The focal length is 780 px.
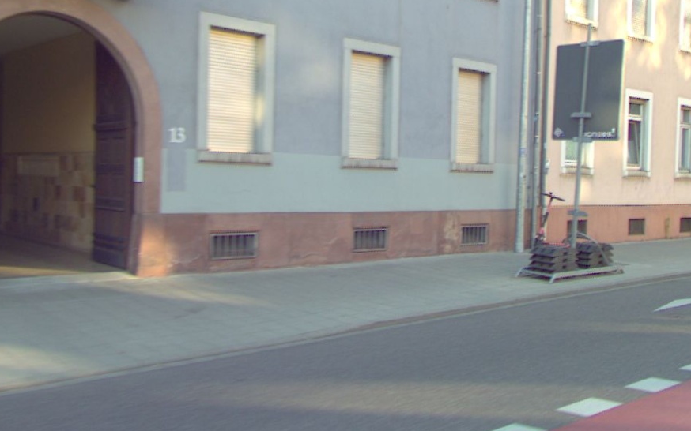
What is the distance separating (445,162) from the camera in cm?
1529

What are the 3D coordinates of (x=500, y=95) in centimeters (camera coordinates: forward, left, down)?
(1637, -319, -240)

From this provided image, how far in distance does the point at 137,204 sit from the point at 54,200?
11.6 feet

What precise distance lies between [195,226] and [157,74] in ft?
7.17

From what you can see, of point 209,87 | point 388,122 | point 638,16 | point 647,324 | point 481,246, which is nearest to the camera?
point 647,324

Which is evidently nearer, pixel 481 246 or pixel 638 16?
pixel 481 246

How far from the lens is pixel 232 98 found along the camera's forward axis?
1196cm

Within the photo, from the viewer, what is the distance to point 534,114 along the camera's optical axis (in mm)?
17140

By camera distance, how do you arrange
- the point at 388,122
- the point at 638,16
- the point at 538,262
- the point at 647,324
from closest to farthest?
the point at 647,324 < the point at 538,262 < the point at 388,122 < the point at 638,16

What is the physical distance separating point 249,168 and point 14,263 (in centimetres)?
372

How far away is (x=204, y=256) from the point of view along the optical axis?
455 inches

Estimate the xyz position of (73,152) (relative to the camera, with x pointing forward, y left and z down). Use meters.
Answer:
(13.02, 4.62, -1.02)

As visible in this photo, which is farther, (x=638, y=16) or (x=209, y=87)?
(x=638, y=16)

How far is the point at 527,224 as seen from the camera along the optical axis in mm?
17162

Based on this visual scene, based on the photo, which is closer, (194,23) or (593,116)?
(194,23)

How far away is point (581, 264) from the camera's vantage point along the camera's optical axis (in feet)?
44.6

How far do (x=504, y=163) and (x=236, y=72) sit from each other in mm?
6849

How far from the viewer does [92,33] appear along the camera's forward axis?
33.9 ft

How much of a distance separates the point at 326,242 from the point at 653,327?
5.74 m

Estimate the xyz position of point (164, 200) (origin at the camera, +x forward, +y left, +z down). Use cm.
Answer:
(1106, 259, -21)

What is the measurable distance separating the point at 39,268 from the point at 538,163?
1071cm

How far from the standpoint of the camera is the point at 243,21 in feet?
38.7

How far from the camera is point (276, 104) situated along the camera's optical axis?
12349 mm
